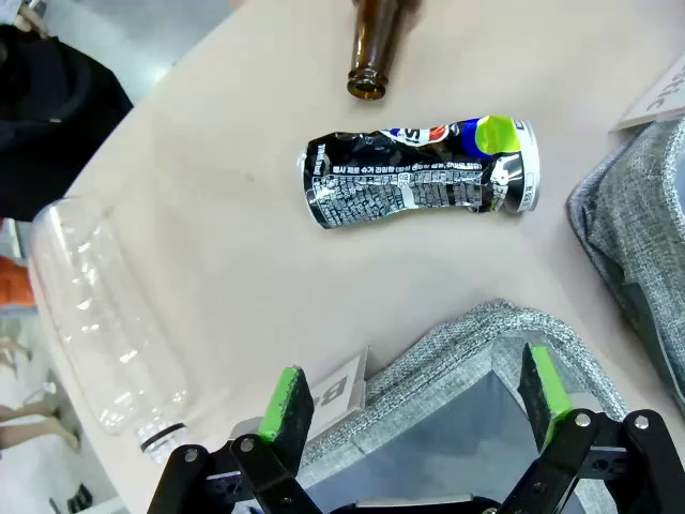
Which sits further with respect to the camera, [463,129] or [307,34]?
[307,34]

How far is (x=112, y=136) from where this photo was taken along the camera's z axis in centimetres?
34.6

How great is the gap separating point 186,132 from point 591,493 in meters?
0.423

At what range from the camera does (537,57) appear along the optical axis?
0.236m

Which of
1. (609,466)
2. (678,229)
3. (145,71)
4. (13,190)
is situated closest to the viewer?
(609,466)

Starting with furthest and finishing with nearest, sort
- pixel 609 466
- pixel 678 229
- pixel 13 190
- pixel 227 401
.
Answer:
pixel 13 190 > pixel 227 401 > pixel 678 229 > pixel 609 466

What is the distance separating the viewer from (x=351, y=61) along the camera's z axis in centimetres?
27.6

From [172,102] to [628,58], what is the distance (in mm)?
402

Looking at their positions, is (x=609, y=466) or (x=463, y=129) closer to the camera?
(x=609, y=466)

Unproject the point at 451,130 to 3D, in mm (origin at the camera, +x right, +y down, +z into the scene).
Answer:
(62, -77, 210)

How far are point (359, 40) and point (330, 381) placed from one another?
0.237 m

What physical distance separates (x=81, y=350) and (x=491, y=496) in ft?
1.273

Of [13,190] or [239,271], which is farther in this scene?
[13,190]

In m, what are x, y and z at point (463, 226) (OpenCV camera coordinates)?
(0.077, -0.023, 0.240)

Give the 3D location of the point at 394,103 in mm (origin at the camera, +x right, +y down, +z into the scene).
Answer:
(37, -115, 263)

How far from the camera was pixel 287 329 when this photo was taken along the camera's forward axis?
0.267 m

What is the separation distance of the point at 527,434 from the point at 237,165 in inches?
11.21

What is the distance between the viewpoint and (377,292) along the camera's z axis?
0.825 feet

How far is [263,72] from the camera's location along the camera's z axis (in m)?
0.298

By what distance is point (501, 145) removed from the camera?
0.191m

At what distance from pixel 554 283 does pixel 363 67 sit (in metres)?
0.191

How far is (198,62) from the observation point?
12.71 inches

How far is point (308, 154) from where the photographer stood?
0.220 metres
